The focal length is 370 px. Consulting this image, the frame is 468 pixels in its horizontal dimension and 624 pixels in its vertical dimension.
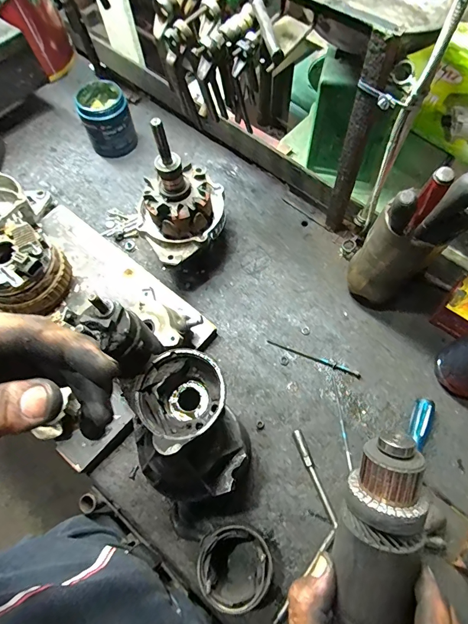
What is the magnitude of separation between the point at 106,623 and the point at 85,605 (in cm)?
2.2

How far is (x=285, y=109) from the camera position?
1.345m

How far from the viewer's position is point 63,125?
807 mm

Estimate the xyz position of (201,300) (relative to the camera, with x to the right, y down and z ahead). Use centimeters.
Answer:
(-5.3, -1.8, 62.0)

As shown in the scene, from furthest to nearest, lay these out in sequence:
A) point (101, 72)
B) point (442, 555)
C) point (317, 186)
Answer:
point (101, 72) > point (317, 186) > point (442, 555)

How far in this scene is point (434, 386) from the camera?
535 millimetres

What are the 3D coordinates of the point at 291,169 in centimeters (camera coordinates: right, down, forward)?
(10.9, -26.4, 69.1)

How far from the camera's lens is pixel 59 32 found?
2.716 ft

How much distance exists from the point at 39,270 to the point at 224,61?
376mm

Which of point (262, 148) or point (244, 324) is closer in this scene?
point (244, 324)

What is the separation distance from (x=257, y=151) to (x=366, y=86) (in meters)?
0.317

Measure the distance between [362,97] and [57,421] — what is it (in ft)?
1.804

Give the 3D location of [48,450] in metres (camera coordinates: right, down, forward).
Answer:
(-0.661, 0.497, 1.320)

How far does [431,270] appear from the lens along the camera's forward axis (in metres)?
0.598

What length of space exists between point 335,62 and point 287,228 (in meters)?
0.279

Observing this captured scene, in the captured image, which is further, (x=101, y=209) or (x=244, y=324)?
(x=101, y=209)

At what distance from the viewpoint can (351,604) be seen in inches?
8.55

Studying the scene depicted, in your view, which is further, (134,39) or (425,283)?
(134,39)

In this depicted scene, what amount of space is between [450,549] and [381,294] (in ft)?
1.133

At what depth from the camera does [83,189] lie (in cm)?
75.4

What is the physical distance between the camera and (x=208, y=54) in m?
0.448

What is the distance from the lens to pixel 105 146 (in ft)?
2.449

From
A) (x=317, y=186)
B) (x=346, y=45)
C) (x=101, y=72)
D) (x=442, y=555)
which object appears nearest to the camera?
(x=442, y=555)
